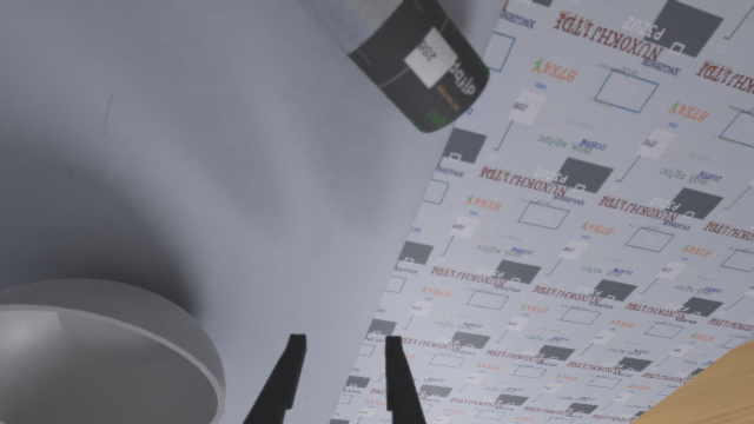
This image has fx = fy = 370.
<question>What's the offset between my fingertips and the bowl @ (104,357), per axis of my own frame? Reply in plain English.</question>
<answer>I can touch the bowl with my fingertips by moving 129 mm to the left, 35 mm down and 29 mm forward.</answer>
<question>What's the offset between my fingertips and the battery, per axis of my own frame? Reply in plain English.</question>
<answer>I can touch the battery with my fingertips by moving 20 mm to the right, 108 mm up and 24 mm back.</answer>
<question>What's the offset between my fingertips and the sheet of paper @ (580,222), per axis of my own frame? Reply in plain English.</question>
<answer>I can touch the sheet of paper with my fingertips by moving 98 mm to the right, 45 mm up and 21 mm forward.</answer>
